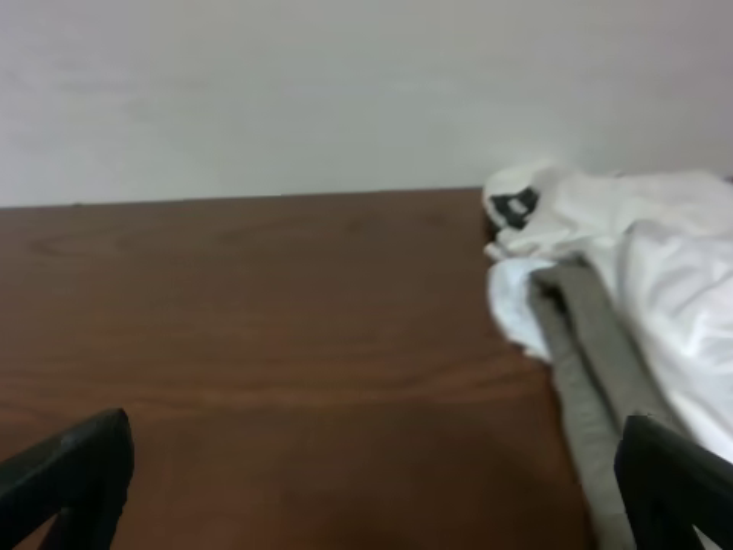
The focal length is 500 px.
**Which is the more distant of pixel (x=729, y=89) and the white T-shirt at (x=723, y=298)? Return JSON.**
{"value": "pixel (x=729, y=89)"}

**How far is the white wall at (x=347, y=92) beyond pixel (x=590, y=200) as seen from the camera, in centimeters? Return JSON.**
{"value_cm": 12.9}

**In three-dimensional space, how far apart are pixel (x=535, y=294) and pixel (x=588, y=347), in centimeters? Return JSON.**
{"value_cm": 9.0}

**how far apart the white T-shirt at (x=723, y=298) and the white wall at (x=347, y=92)
In centimeters, please. Return JSON.**
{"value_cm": 42.0}

**Report the depth value at pixel (x=478, y=324). In centimeters, please. Return JSON.**
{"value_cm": 38.5}

**Which of pixel (x=535, y=294) and pixel (x=588, y=347) is at the greater distance from the camera? Return JSON.**
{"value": "pixel (x=535, y=294)"}

**What distance separates pixel (x=590, y=200) from pixel (x=478, y=324), in centimeters? Return JSON.**
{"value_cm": 15.4}

